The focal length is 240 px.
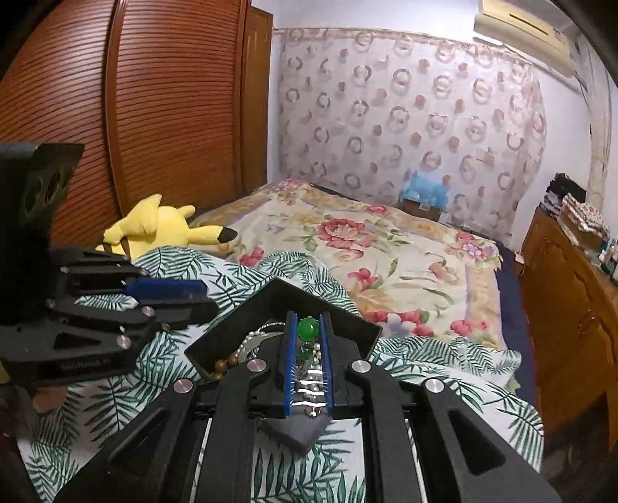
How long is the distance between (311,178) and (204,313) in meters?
2.14

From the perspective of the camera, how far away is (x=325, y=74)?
1532mm

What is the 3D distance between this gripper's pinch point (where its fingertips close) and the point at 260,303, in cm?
13.0

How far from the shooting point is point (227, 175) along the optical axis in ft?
3.90

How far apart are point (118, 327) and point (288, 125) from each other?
2.25 m

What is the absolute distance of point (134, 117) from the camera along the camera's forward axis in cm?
60.2

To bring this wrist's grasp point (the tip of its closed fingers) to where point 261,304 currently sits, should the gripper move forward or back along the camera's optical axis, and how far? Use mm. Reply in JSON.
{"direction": "forward", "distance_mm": 121}

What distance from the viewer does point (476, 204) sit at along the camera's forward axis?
147.7cm

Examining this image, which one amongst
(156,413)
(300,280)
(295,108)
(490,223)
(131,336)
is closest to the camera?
(156,413)

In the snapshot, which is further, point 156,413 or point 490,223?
point 490,223

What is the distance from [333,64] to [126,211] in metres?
1.84

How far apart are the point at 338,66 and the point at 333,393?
214.8 cm

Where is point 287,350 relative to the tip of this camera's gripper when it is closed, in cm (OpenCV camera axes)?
(-0.9, 0.0, -3.7)

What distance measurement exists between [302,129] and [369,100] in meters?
0.66

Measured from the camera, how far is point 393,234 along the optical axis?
1.05 metres

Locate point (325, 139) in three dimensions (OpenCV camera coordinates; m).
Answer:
(0.149, -1.049, 1.859)

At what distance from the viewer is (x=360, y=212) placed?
3.984ft

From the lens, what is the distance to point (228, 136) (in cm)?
108.6

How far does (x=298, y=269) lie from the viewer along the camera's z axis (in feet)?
2.12

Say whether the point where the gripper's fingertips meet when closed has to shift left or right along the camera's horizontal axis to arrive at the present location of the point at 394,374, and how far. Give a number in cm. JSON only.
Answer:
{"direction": "right", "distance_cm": 9.0}

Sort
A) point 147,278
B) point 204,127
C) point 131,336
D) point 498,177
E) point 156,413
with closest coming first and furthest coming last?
point 156,413, point 131,336, point 147,278, point 204,127, point 498,177

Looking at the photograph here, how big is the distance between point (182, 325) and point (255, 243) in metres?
0.80

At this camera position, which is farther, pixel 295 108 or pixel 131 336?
pixel 295 108

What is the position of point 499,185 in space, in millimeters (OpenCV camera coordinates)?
(1449, -576, 1303)

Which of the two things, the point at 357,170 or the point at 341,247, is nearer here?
the point at 341,247

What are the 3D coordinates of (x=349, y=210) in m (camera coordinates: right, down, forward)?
(0.219, -0.269, 1.231)

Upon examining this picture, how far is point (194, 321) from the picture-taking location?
0.430 ft
